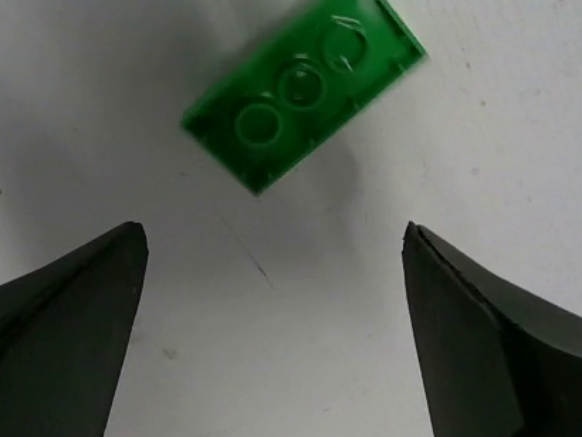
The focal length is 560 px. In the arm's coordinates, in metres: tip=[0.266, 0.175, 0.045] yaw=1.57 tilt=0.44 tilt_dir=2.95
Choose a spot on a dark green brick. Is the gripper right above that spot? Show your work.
Dark green brick: at (304, 81)
Spot straight below the gripper: (270, 192)
Error right in the picture ~ 0.010 m
Error up in the picture ~ 0.035 m
Picture right, in the arm's axes = (cos(yaw), sin(yaw)) = (cos(1.57), sin(1.57)) = (0.001, 1.000)
Picture up, in the arm's axes = (-sin(yaw), cos(yaw)) = (-1.000, 0.001)
Move = error right * picture right + error up * picture up = 0.010 * (0.001, 1.000) + 0.035 * (-1.000, 0.001) = (-0.035, 0.010) m
New position = tip + move = (0.266, 0.175) + (-0.035, 0.010) = (0.231, 0.185) m
Length of the move = sqrt((-0.035)**2 + 0.010**2) = 0.036 m
Lined up (within 0.02 m)? 0.036 >= 0.02, so no
